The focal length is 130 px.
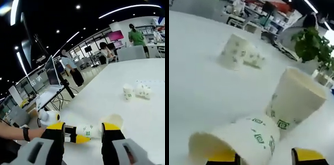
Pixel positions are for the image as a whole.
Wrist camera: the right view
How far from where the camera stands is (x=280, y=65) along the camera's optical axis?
596mm

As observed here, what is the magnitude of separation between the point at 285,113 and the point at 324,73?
757 mm

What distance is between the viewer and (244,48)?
1.009ft

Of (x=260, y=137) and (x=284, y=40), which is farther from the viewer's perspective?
(x=284, y=40)

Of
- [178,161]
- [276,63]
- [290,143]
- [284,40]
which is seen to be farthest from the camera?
[284,40]

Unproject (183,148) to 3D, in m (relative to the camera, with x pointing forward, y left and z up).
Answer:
(0.111, 0.078, -0.070)

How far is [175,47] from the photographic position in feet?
0.937

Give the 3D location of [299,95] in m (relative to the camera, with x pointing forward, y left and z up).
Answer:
(0.142, -0.057, -0.016)

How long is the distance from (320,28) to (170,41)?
6.716 meters

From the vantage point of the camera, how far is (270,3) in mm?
3569

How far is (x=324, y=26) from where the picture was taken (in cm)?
511.3

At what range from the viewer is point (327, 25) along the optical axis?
489.4cm

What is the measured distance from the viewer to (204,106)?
0.181 m

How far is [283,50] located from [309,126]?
96.1cm

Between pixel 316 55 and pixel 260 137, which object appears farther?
pixel 316 55

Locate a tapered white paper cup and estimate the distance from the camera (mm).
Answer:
(233,145), 77 mm

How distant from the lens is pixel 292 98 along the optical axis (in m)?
0.148

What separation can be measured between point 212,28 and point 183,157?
0.692 metres
